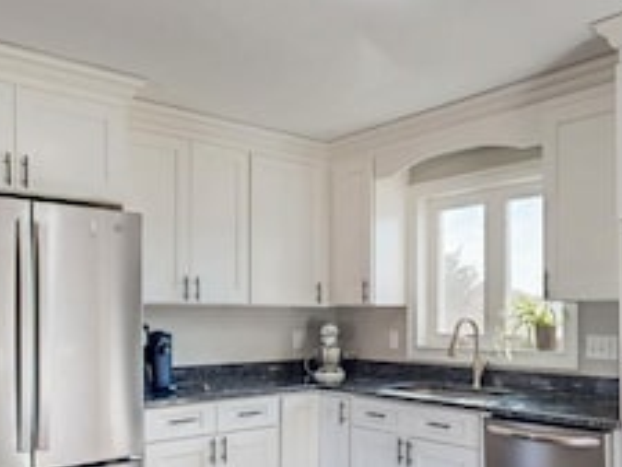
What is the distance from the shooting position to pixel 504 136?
3575mm

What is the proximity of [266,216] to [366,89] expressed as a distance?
3.71 feet

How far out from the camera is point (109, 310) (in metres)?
3.11

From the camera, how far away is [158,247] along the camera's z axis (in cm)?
395

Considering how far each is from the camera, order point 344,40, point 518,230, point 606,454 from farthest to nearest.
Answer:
point 518,230 → point 344,40 → point 606,454

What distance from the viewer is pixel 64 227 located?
3038 millimetres

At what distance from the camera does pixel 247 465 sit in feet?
12.3

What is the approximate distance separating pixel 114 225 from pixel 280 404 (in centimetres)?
140

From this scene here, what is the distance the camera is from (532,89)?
339cm

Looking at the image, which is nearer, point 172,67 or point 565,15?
point 565,15

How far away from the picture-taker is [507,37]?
287 cm

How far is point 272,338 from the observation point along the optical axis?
4689 mm

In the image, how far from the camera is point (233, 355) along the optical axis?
4.50 metres

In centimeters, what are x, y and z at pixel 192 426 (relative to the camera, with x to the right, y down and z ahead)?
(-58, 99, 359)

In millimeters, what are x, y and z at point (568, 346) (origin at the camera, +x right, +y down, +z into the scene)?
(1351, 593, 3502)

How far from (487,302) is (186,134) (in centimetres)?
194

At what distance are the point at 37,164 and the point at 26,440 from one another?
3.83 feet

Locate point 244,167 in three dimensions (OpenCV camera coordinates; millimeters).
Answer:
(-359, -368, 4315)

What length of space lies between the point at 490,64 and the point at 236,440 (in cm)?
228

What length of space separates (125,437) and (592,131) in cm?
245

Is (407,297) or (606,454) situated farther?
(407,297)

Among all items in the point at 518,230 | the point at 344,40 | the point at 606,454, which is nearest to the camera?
the point at 606,454

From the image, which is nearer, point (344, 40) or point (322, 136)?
point (344, 40)
